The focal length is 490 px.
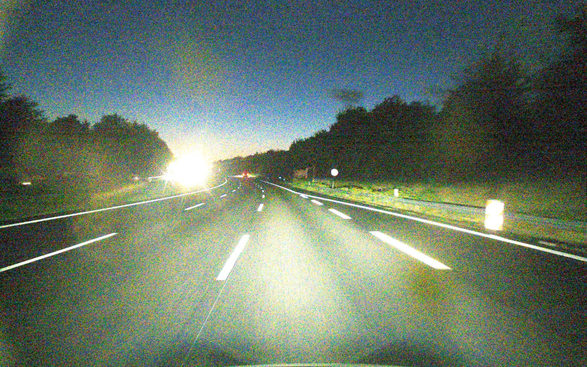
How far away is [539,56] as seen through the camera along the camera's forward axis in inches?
901

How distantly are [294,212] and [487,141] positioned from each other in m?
12.1

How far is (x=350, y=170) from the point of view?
205 feet

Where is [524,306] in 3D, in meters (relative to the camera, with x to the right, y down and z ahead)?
(2.78, 1.47, 6.06)

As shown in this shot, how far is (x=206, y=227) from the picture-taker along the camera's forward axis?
1585cm

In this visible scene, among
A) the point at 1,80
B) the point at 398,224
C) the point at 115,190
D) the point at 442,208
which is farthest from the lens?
the point at 1,80

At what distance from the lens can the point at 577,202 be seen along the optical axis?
1786 centimetres

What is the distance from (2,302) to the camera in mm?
6074

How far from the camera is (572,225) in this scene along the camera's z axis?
15.8 meters

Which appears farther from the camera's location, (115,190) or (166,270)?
(115,190)

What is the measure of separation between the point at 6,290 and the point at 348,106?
66.0 m

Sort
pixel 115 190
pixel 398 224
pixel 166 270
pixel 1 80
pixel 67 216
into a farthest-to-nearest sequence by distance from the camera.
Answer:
pixel 1 80 → pixel 115 190 → pixel 67 216 → pixel 398 224 → pixel 166 270

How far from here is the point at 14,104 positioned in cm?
6957

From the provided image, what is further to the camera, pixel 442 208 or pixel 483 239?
pixel 442 208

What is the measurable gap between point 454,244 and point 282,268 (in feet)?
18.2

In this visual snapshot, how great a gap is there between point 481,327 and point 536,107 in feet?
65.2

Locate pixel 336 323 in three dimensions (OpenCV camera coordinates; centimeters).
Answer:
(41, 146, 529)

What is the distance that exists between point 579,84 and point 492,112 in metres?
6.03

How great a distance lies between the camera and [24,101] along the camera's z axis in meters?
74.0

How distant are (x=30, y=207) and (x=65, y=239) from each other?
29.4 ft

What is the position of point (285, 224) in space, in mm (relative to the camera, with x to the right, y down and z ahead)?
(-440, 1440, 17001)

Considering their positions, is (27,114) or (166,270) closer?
(166,270)

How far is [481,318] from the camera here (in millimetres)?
5596
